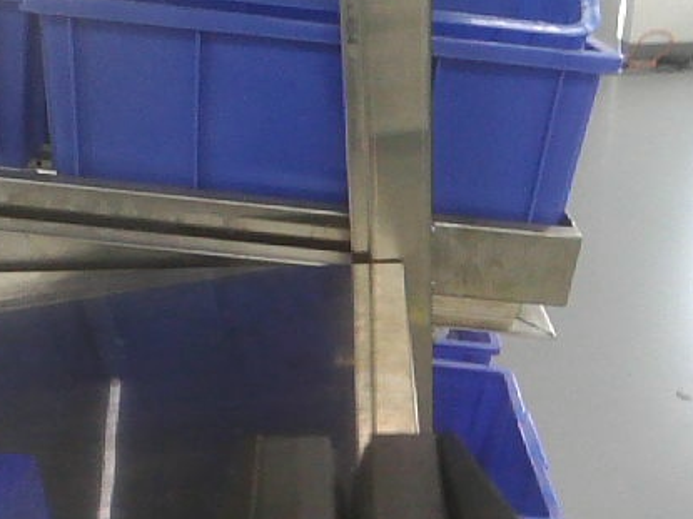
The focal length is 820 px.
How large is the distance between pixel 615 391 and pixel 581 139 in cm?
120.3

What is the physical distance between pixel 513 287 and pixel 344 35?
0.261 metres

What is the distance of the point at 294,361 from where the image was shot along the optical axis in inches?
20.27

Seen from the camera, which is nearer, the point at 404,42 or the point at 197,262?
the point at 404,42

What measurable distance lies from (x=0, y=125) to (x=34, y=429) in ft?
1.256

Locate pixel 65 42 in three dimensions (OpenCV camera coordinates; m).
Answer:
(-0.220, -0.171, 0.656)

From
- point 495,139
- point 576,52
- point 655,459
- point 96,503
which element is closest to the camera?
point 96,503

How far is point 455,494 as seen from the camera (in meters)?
0.101

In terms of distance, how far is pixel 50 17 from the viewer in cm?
64.8

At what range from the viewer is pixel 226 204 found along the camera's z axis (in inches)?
26.78

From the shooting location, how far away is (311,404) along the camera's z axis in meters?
0.469

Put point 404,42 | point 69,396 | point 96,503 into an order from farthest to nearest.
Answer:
point 404,42, point 69,396, point 96,503

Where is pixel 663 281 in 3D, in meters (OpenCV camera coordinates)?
(0.853, 0.058, 2.234)

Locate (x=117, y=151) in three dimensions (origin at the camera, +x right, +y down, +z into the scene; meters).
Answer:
(-0.191, -0.091, 0.694)

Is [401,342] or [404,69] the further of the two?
[404,69]

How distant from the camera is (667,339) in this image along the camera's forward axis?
195.4 cm

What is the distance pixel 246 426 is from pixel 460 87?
0.347m

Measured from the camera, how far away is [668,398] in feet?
5.693

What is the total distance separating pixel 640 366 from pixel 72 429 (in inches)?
63.77

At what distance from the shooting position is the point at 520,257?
69.6 centimetres

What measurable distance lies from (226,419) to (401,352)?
0.122 m

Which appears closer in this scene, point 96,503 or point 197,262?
point 96,503

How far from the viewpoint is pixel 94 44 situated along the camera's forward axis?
0.657 metres
